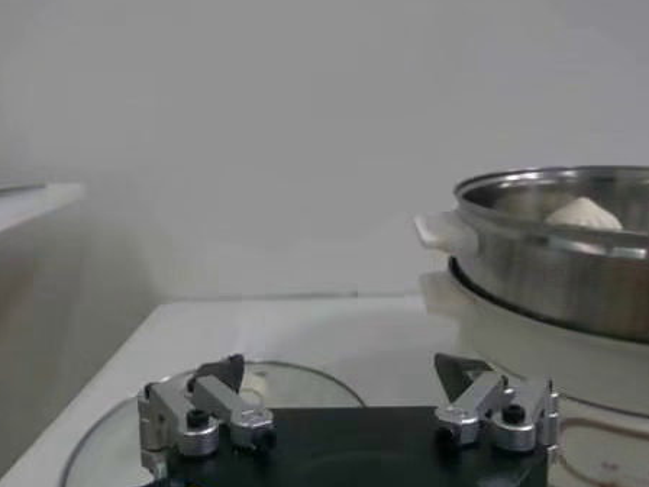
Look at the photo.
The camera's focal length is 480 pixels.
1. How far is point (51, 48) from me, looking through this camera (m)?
0.679
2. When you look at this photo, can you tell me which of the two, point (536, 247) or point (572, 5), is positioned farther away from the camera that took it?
point (572, 5)
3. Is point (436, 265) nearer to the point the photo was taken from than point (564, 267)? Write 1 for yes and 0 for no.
0
